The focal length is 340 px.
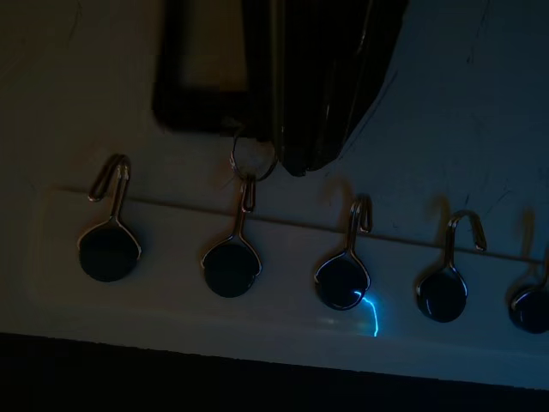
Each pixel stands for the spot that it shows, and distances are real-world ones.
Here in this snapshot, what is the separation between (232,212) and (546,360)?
14.9 cm

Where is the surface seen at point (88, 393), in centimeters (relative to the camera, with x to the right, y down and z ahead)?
(-7.0, 6.9, 12.7)

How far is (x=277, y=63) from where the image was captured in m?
0.066

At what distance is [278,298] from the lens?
130mm

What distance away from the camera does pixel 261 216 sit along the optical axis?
12.5 centimetres

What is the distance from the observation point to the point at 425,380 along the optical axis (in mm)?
142

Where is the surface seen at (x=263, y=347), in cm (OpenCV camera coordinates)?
(-0.4, 5.3, 13.2)

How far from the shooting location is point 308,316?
13.2cm

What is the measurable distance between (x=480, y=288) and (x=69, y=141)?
166 mm

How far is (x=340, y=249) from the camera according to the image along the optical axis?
0.426 feet

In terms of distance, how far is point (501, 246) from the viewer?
0.448 ft

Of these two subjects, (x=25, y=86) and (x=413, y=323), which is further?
(x=413, y=323)

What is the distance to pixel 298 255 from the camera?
5.05 inches

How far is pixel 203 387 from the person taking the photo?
0.132 meters

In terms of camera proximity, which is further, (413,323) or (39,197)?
(413,323)

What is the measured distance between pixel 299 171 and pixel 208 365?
0.085 metres

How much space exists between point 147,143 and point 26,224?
0.165ft

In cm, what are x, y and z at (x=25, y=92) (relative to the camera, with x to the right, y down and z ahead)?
(-8.3, -4.0, 11.2)

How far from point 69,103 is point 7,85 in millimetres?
21

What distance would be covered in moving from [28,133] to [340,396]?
152mm
